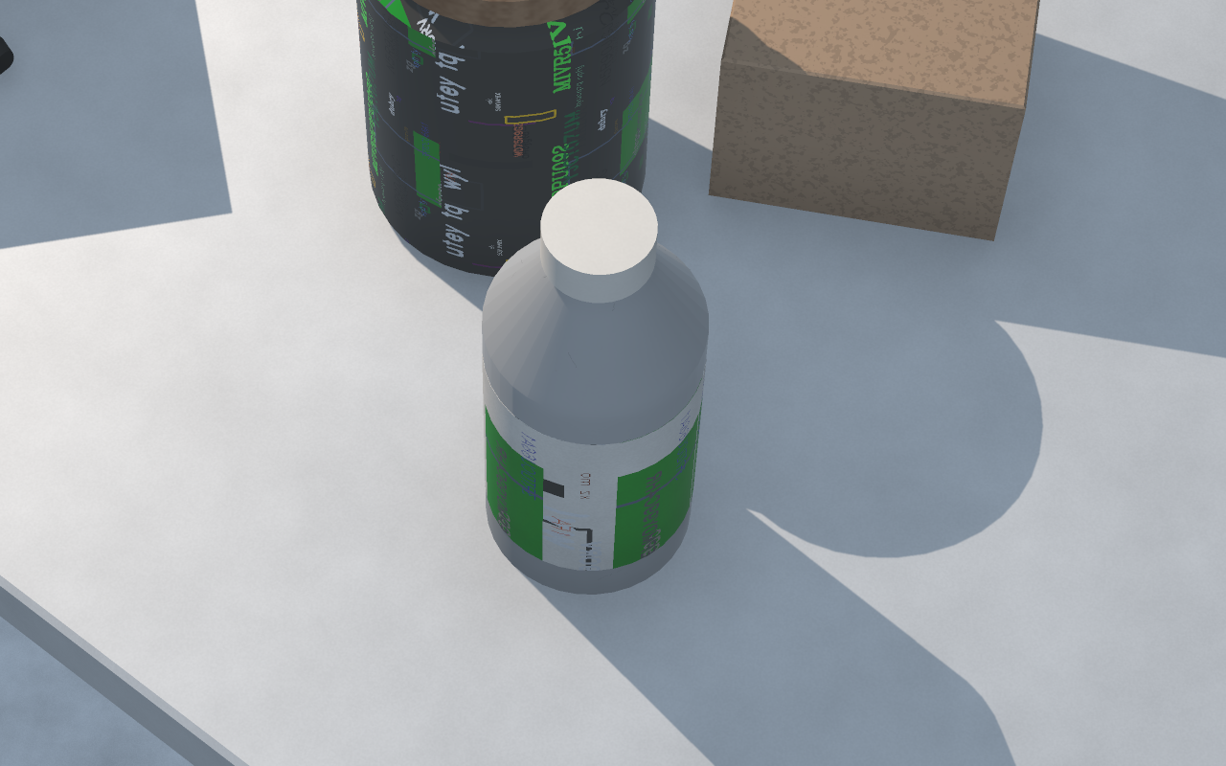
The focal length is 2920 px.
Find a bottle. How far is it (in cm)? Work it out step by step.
Pixel: (592, 394)
Endpoints: (483, 386), (703, 386)
Span in the image = 703 - 483 = 220 px
Real span ~ 5.9 cm
Depth = focal length * real span / span in the image = 2920 * 5.9 / 220 = 78.3 cm
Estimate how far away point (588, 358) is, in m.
0.759
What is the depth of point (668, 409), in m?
0.778
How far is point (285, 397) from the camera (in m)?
0.885
